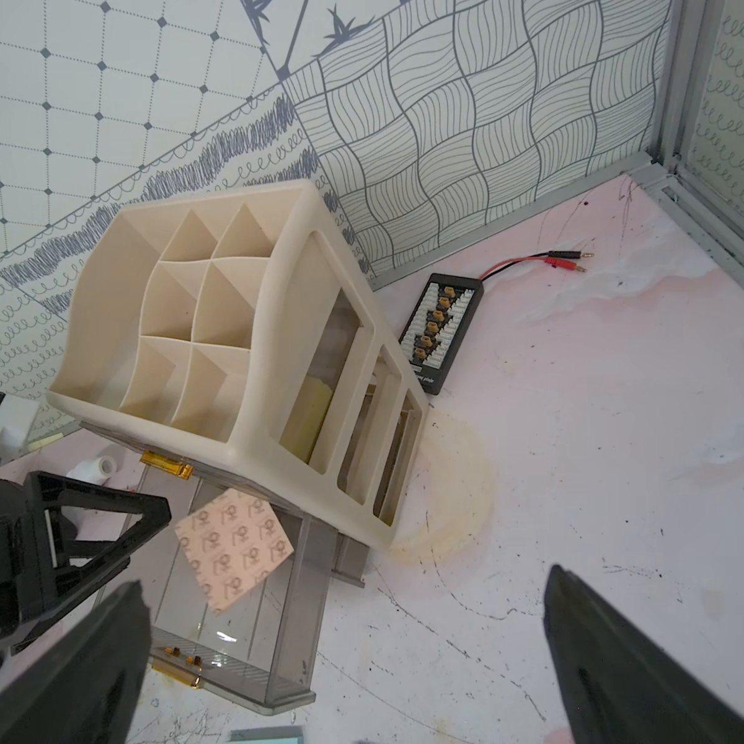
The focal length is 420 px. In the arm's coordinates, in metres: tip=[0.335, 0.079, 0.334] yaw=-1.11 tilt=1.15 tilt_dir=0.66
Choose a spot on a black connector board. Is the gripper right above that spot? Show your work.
Black connector board: at (449, 298)
Going straight down, the gripper lands at: (506, 673)
Error right in the image: about 0.013 m (as if seen from straight overhead; perspective puts the point's pixel left of the landing spot)
Error up in the image: about 0.348 m
Image right, in the arm's axes = (cos(yaw), sin(yaw)) = (cos(-1.11), sin(-1.11)) = (0.445, -0.896)
Image up, in the arm's axes = (-sin(yaw), cos(yaw)) = (0.896, 0.445)
Move = error right * image right + error up * image up = 0.013 * (0.445, -0.896) + 0.348 * (0.896, 0.445) = (0.318, 0.143) m
New position = tip + move = (0.335, 0.079) + (0.318, 0.143) = (0.653, 0.222) m
Length of the move = sqrt(0.318^2 + 0.143^2) = 0.349 m
Lined up (within 0.02 m)? 0.349 >= 0.02, so no
